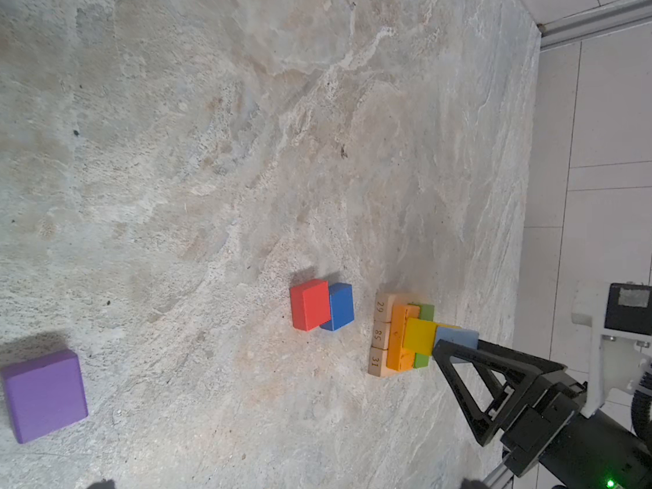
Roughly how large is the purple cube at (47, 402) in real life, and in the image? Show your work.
True size: about 3.2 cm
Opposite edges: (36, 358), (55, 430)
Size in the image = sqrt((55 - 36)^2 + (430 - 358)^2) = 74 px
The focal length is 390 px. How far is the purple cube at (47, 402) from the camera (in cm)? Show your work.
Depth = focal length * true size / size in the image = 390 * 3.2 / 74 = 16.9 cm
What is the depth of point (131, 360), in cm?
21.7
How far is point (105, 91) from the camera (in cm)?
19.5
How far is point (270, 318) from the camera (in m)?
0.29
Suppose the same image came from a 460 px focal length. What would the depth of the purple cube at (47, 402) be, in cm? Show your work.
Depth = focal length * true size / size in the image = 460 * 3.2 / 74 = 19.9 cm
